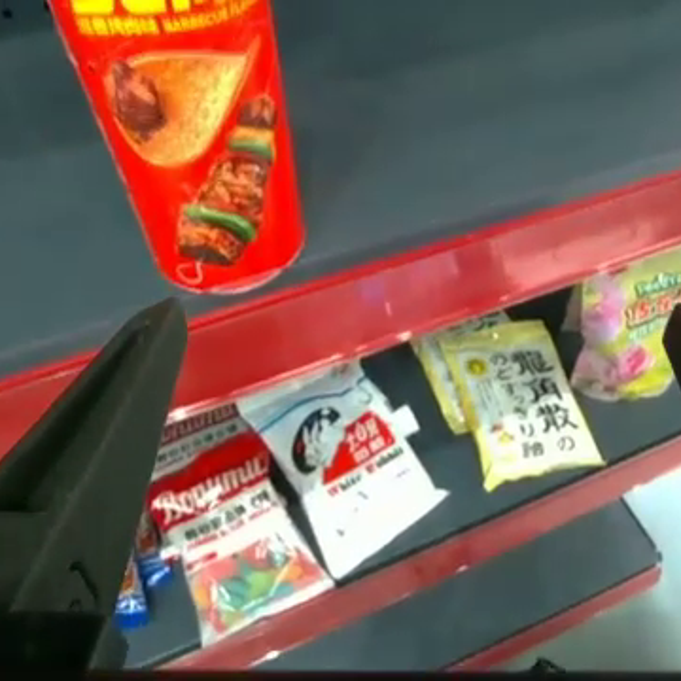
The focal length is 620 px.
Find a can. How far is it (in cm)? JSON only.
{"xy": [176, 57], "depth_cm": 17.6}
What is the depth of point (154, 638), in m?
0.56
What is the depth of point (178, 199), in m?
0.21
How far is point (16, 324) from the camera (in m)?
0.24
